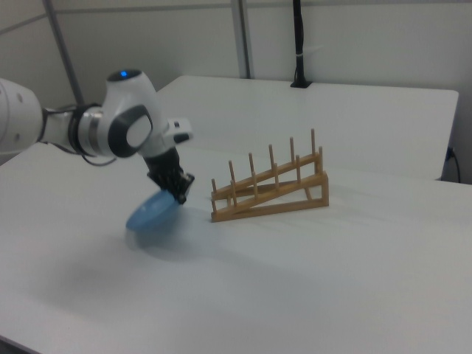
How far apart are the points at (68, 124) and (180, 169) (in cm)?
26.3
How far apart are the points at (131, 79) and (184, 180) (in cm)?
26.7
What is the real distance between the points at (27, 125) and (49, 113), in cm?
19.2
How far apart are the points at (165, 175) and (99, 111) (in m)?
0.24
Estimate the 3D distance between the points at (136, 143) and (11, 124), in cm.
26.3
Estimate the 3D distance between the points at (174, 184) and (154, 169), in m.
0.07
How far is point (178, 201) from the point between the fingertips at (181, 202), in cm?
1.4
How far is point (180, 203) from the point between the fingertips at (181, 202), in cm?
1.7
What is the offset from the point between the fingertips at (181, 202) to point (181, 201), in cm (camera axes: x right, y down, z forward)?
0.0, -0.3, -1.7
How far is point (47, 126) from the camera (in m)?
0.80
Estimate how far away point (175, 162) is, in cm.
98.4
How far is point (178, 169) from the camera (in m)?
0.99
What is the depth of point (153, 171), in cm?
98.0
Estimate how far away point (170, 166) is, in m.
0.98
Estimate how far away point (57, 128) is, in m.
0.83
